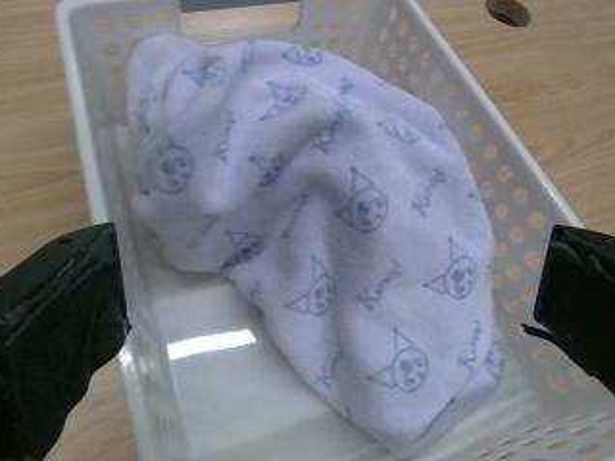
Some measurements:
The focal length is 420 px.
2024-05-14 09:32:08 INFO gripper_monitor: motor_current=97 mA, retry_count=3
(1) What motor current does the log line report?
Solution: 97 mA
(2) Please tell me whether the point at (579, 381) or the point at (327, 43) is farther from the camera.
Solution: Given the point at (579, 381) and the point at (327, 43), the farther one from the lens is the point at (327, 43).
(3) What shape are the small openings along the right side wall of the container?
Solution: round
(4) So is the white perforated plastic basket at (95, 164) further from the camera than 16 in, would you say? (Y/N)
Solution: N.
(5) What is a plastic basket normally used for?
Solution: holding and storing things
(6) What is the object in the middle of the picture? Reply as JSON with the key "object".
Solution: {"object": "light purple cloth with a printed pattern"}
